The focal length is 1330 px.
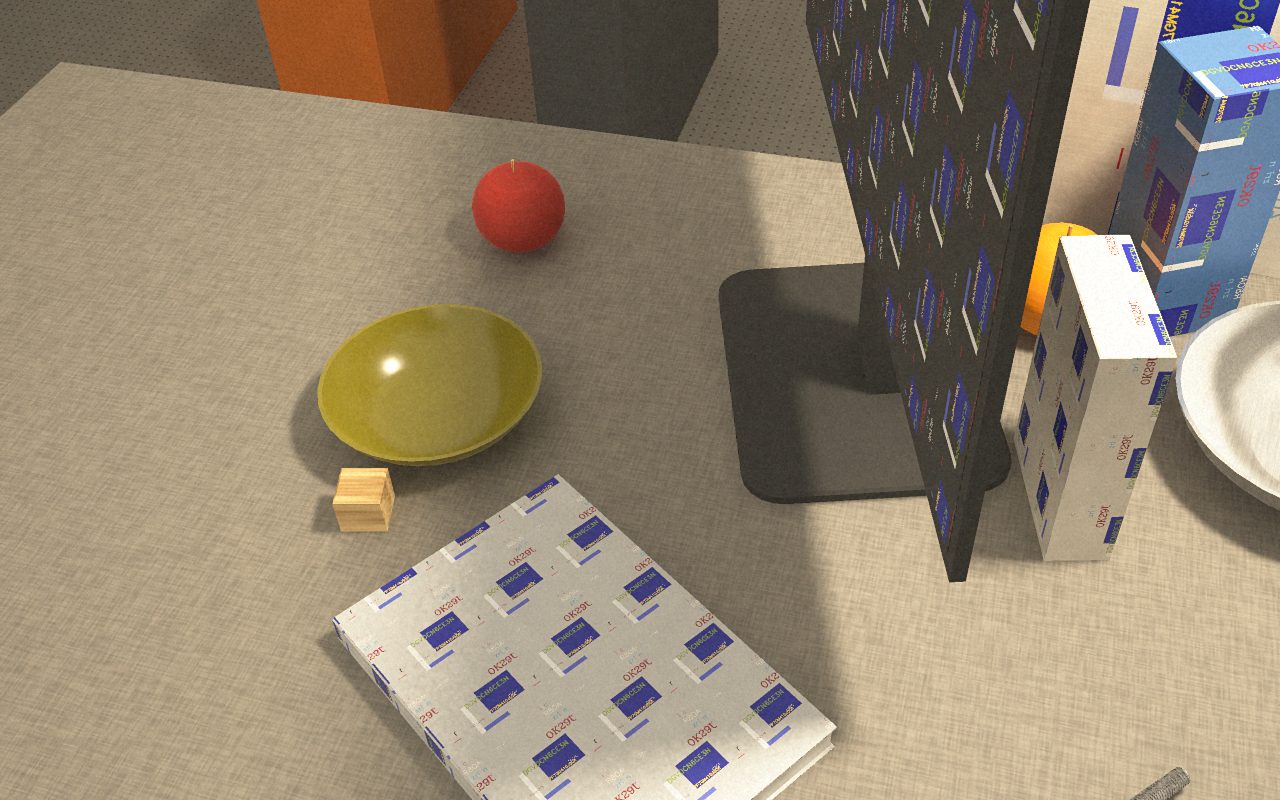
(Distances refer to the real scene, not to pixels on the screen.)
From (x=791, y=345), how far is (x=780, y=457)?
10.4cm

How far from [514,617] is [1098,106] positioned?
53.2cm

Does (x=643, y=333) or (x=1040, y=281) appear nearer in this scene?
(x=1040, y=281)

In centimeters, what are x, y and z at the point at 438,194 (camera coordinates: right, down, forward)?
(-16.2, -16.5, 107.1)

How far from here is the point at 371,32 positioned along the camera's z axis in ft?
6.888

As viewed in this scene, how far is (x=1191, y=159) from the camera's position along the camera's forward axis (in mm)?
812

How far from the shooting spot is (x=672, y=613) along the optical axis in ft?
2.454

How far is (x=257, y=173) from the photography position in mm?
1103

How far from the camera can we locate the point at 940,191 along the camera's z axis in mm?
601

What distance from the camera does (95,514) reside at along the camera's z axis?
846mm

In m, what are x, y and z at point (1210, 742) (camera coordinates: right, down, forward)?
(0.300, 0.180, 0.700)

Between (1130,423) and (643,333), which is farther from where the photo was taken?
(643,333)

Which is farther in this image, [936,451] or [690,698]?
[690,698]

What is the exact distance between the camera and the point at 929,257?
0.632 meters

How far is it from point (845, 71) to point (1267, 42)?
0.843 feet

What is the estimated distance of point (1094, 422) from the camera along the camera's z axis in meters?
0.703

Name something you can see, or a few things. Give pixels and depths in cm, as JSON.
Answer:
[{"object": "book", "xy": [577, 668], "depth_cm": 72.5}, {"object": "box", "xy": [1091, 395], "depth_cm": 68.9}]

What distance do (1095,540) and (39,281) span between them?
781 millimetres
